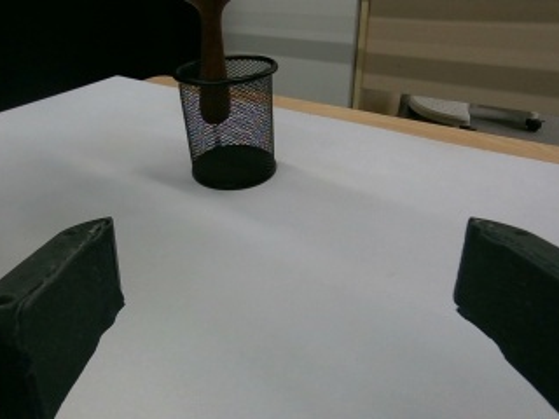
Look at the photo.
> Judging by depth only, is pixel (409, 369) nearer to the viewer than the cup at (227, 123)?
Yes
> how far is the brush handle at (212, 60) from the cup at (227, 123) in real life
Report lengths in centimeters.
5.4 centimeters
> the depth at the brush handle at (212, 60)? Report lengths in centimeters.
It's about 31.0 centimeters away.
